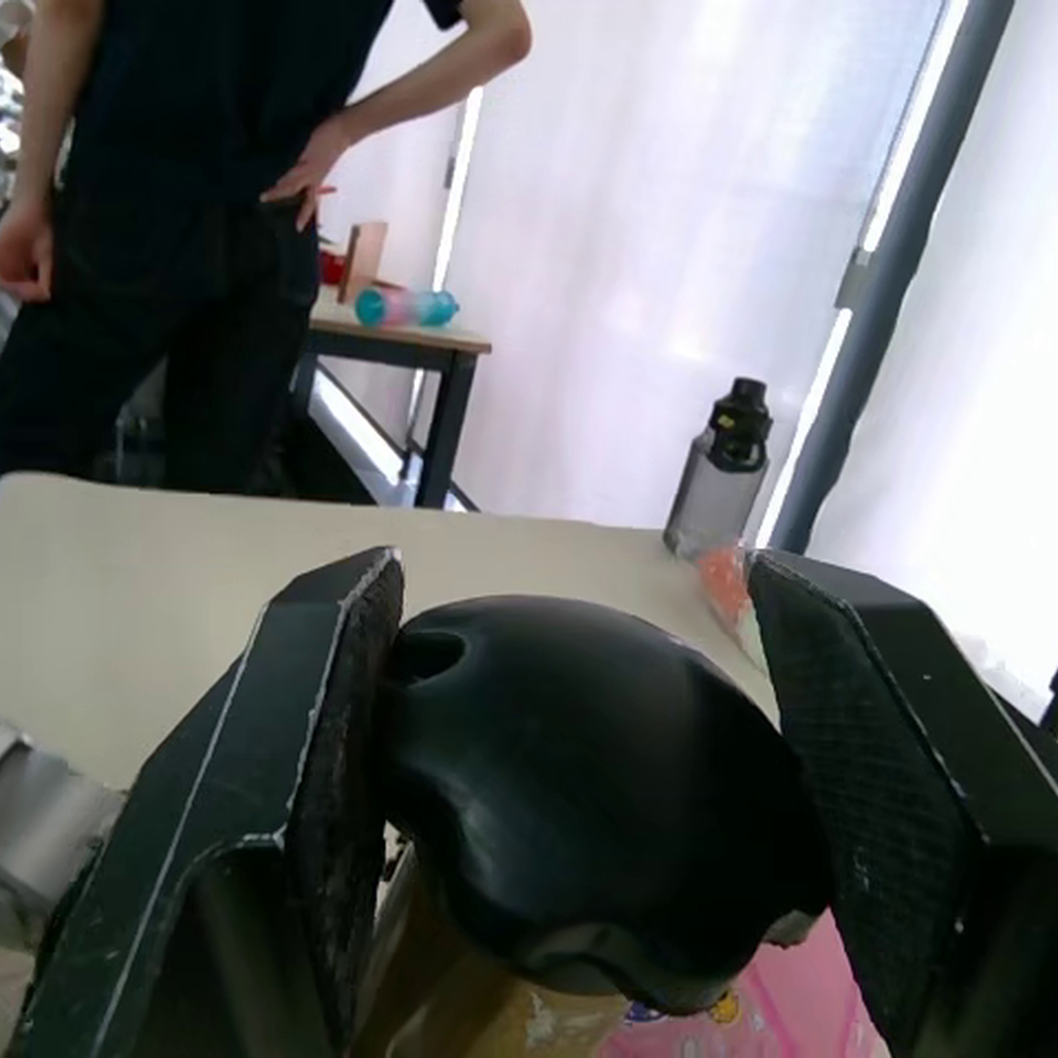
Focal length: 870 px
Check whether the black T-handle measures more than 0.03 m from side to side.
yes

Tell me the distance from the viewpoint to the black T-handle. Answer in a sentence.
The black T-handle is at a depth of 0.070 m.

